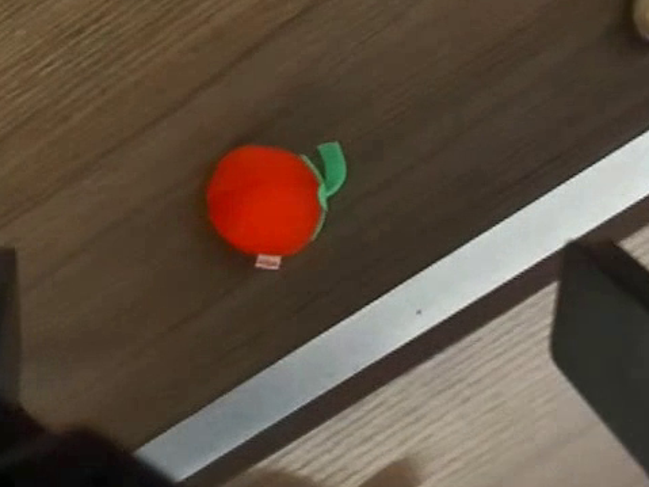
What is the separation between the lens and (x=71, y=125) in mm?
457

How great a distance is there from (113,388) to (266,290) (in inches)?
3.76

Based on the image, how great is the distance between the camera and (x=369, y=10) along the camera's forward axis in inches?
18.83

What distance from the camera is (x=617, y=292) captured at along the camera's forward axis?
0.154 m

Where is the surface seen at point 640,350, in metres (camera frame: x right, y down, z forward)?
(0.042, 0.014, 0.148)

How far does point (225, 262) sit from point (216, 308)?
26mm

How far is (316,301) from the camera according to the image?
0.528 m

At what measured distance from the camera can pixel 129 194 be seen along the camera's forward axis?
1.570 ft

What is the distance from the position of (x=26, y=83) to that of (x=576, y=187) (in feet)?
0.934

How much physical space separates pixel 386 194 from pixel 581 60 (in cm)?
11.4

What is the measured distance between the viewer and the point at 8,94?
44.3 cm

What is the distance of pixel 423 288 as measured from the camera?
543mm

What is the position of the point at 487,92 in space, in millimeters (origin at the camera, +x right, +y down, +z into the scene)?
(78, -74, 509)

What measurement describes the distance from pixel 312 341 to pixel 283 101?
13.2 cm

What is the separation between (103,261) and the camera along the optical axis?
488mm

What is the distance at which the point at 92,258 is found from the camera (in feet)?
1.593

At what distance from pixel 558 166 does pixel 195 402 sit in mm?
223

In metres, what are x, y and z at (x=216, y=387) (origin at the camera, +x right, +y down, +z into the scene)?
(-0.058, 0.077, 0.535)
